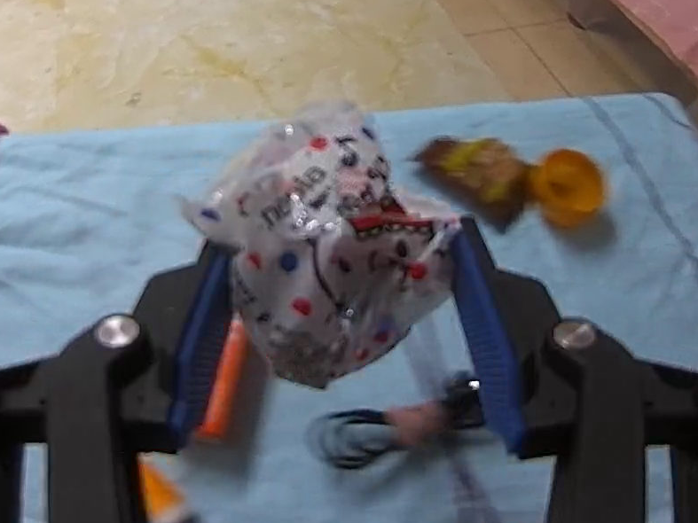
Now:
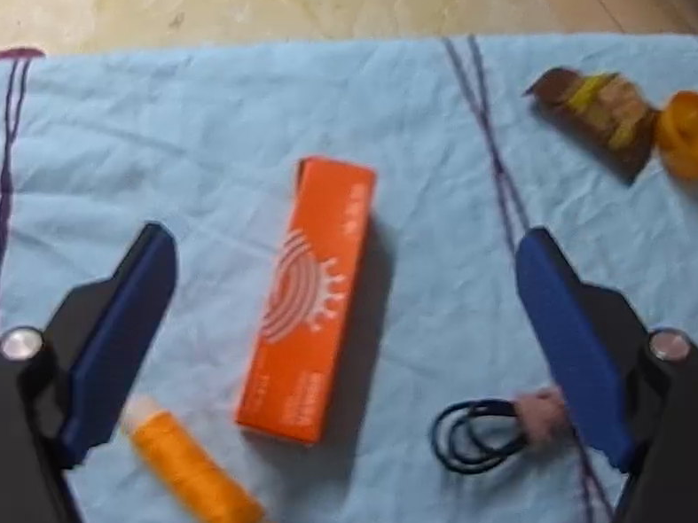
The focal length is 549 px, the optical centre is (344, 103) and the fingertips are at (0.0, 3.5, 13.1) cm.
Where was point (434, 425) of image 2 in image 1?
[322, 431]
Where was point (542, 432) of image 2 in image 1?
[412, 438]
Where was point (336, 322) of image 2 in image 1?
[238, 343]
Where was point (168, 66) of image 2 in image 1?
[110, 144]
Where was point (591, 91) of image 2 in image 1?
[467, 155]
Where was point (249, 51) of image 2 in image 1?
[182, 130]
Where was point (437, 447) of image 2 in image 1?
[325, 449]
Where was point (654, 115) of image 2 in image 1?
[529, 172]
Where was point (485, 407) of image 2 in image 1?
[361, 416]
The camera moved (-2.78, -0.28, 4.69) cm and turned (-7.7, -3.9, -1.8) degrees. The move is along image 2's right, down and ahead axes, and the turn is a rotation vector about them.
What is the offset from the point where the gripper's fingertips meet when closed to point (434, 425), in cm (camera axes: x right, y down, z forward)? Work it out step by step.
In image 1: (322, 431)
Lens distortion: noticeable, but triangulation still works here
With the camera's turn undone = (322, 431) rotated by (7.7, 3.9, 1.8) degrees = (351, 337)
Parallax in y = 337 − 425 = -88 px
Pixels from centre = 337 − 103 = 234 px
Depth = (focal length × move down − pixels from centre × move ahead) ÷ parallax = (549 × (-0.28) − 234 × 4.69) ÷ (-88) = (-153.72 − 1097.46) ÷ (-88) = -1251.18 ÷ (-88) = 14.2 cm
Right of the camera ≈ 2.7 cm
Down from the camera ≈ 9.6 cm
From the fingertips = (right, down, depth) − fingertips = (2.7, 9.6, 14.2) − (0.0, 3.5, 13.1) = (2.7, 6.1, 1.1) cm
Between the fingers? no
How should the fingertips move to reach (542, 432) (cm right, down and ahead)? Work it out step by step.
In image 1: (412, 438)
Lens distortion: too large to triangulate
Depth ≈ 14.0 cm
Right of the camera ≈ 6.1 cm
Down from the camera ≈ 10.3 cm
From the fingertips = (right, down, depth) − fingertips = (6.1, 10.3, 14.0) − (0.0, 3.5, 13.1) = (6.1, 6.8, 0.9) cm
Between the fingers? no
